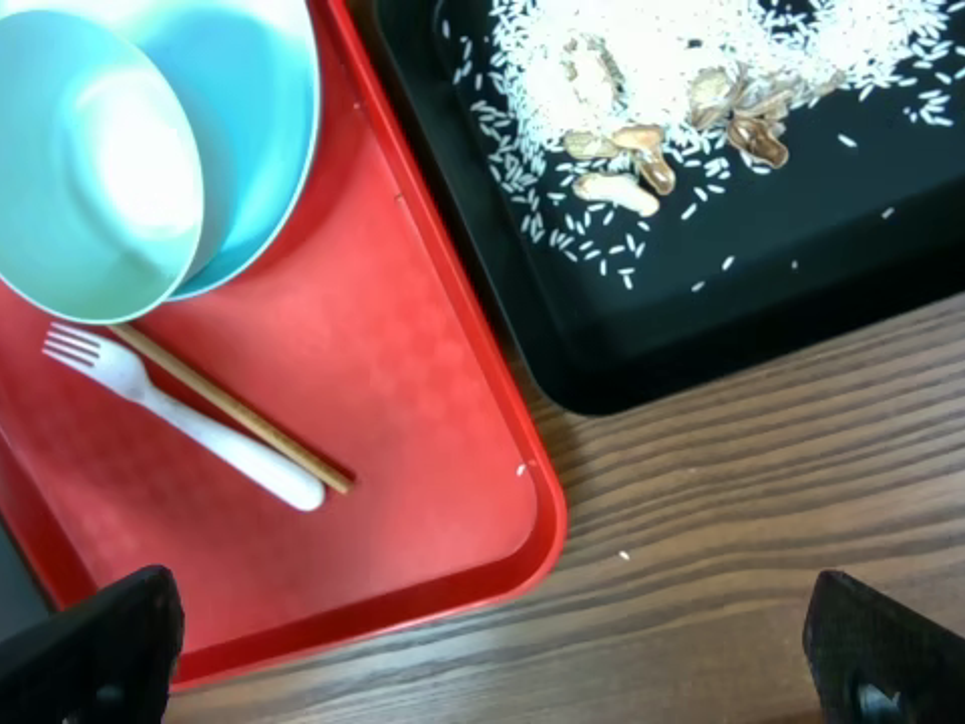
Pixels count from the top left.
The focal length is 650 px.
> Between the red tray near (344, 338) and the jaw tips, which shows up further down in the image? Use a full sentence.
The jaw tips are further down in the image.
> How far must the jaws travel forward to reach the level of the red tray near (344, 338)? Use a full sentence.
In the pointing direction, the distance still to close between the jaws and the red tray near (344, 338) is 0.210 metres.
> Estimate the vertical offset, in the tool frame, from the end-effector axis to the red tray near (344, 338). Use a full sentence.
The TCP, moving up or down in the gripper's frame to center on the red tray near (344, 338), needs to go 0.047 metres down.
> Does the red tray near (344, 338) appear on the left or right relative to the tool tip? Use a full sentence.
The lateral correction needed for the red tray near (344, 338) is to the left.
